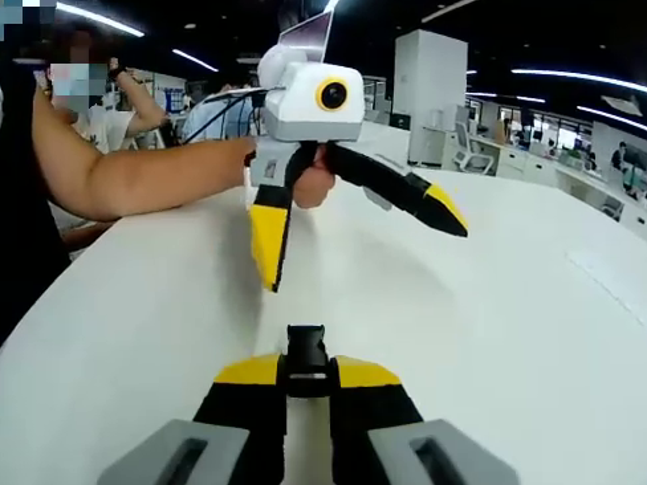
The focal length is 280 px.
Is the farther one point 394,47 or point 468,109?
point 394,47

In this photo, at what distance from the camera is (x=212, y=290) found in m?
0.20

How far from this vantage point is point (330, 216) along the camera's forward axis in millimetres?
335

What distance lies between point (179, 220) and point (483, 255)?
0.35 m

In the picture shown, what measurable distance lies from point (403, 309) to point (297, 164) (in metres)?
0.14

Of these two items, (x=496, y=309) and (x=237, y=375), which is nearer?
(x=237, y=375)

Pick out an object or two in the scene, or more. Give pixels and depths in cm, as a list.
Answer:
- white table (521, 318): 17.5 cm

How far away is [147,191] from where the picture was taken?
28.8 centimetres

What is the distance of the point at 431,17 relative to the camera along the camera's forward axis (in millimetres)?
3089

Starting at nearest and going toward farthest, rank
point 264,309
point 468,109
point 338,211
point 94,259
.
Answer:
point 264,309 → point 94,259 → point 338,211 → point 468,109

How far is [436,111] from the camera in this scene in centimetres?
374.9

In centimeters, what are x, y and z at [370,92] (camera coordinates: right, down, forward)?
(100.9, -308.9, 511.6)

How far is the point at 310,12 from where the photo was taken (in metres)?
3.33

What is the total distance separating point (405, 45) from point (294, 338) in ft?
17.85

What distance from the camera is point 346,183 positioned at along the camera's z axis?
18.42 inches

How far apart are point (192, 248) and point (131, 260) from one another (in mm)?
63

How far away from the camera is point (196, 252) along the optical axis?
242 millimetres

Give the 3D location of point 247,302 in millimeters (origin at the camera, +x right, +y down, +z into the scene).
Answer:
(-53, 42, 187)
